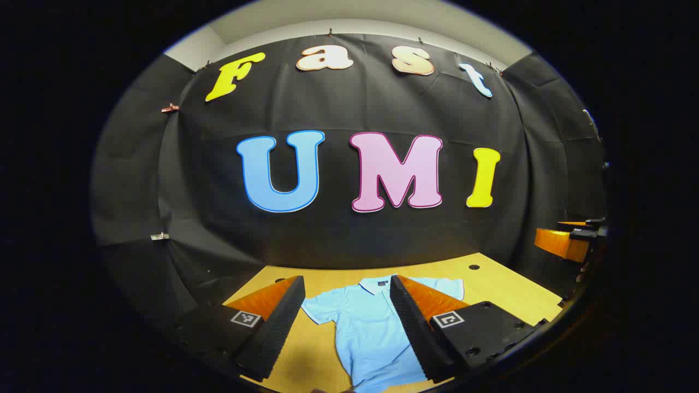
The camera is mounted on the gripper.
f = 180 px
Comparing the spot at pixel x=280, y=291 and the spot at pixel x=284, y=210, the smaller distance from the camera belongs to the spot at pixel x=280, y=291.
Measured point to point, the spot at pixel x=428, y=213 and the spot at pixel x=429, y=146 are 0.290 m apart.
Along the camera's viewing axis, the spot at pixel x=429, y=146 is 0.589 m out.
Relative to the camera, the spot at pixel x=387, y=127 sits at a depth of 0.575 m.
